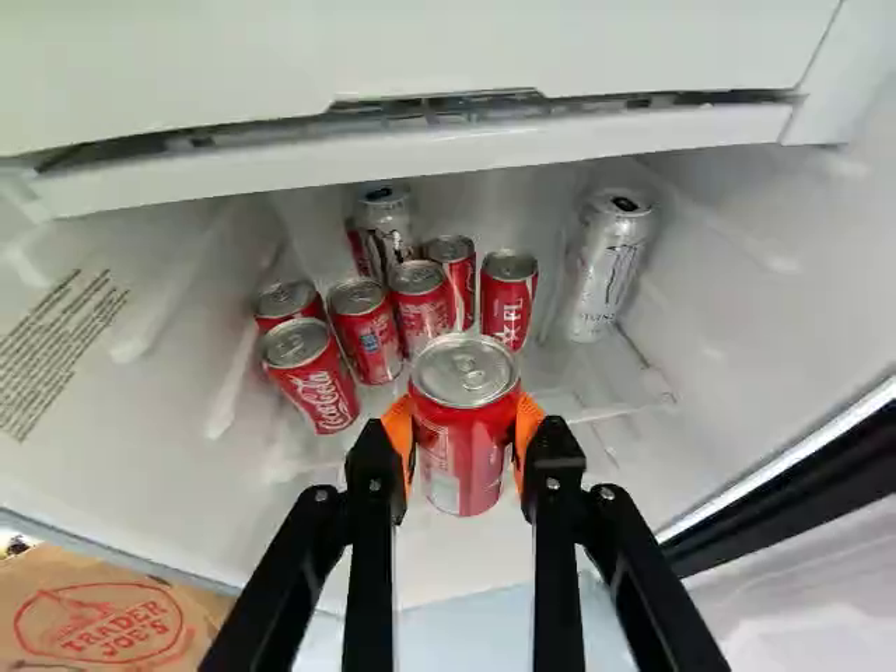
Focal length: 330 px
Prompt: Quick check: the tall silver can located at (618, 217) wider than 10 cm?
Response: No

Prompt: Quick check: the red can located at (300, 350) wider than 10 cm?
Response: No

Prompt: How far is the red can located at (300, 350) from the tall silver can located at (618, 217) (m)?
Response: 0.282 m

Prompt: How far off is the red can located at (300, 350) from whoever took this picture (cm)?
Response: 25.7 cm

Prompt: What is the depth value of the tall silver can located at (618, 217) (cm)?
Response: 28.2 cm

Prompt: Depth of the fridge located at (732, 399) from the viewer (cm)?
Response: 26.9 cm

